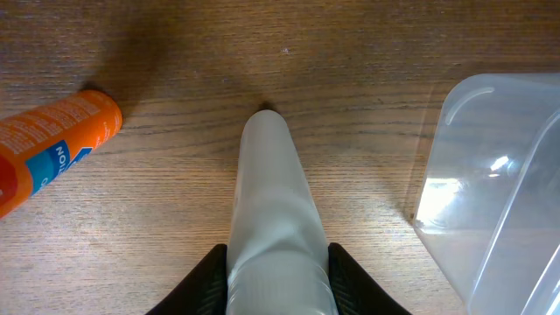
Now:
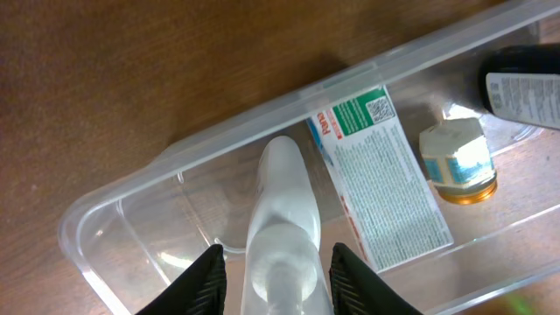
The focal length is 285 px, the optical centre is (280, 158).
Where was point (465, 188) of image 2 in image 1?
out of view
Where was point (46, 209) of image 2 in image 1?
[275, 86]
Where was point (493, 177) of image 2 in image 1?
out of view
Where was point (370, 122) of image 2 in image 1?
out of view
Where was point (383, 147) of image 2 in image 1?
out of view
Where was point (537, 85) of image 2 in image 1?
out of view
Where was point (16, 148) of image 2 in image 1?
out of view
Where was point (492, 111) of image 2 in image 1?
out of view
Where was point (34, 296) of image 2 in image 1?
[186, 186]
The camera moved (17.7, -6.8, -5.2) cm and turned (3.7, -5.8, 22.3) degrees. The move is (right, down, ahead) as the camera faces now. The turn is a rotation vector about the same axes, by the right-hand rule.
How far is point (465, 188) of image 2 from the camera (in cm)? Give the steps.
Same point in image 1: out of view, so can't triangulate
Estimated depth: about 19.2 cm
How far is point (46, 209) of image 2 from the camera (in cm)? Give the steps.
Same point in image 1: (275, 86)
Lens distortion: small
Without the rotation = (275, 86) rotated by (-3.7, 5.8, -22.3) degrees = (280, 107)
Disparity in x = 280 - 46 = 234 px
Pixels from centre = 280 - 280 = 0 px
Depth = (focal length * move right - pixels from centre * move ahead) / disparity = (285 * 17.7 - 0 * (-5.2)) / 234 = (5044.5 - 0) / 234 = 5044.5 / 234 = 21.6 cm
